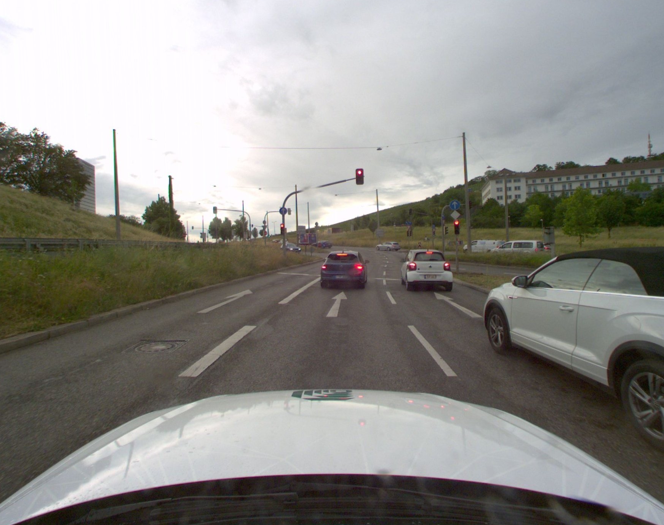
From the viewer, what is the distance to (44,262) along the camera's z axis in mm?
9067

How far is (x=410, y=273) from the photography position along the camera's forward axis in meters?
13.6

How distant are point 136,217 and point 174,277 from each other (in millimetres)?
75334

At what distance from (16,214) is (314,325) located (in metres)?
32.1

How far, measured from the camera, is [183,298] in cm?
1136

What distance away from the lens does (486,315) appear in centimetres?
586

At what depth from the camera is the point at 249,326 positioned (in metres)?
7.36

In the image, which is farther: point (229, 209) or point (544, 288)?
point (229, 209)

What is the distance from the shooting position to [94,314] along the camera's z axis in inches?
311

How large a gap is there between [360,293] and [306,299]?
2341 mm

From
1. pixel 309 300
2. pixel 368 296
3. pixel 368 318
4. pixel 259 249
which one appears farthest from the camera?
pixel 259 249

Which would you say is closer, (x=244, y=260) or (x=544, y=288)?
(x=544, y=288)

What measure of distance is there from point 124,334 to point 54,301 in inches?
79.3

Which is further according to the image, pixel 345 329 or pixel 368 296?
pixel 368 296

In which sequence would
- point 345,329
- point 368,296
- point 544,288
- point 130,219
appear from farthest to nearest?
point 130,219 → point 368,296 → point 345,329 → point 544,288

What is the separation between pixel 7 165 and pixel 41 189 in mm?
4281

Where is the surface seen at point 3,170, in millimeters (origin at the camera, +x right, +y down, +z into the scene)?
(-39844, -10910, 42658)

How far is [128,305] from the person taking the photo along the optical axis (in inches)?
359

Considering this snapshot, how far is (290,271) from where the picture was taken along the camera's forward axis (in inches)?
910

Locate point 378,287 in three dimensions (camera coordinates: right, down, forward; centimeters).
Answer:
(182, 98, 1503)

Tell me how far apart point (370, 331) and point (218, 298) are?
6.22 meters

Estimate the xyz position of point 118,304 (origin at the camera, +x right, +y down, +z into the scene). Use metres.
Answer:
(-5.30, 1.03, 8.96)

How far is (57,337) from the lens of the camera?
6.45m
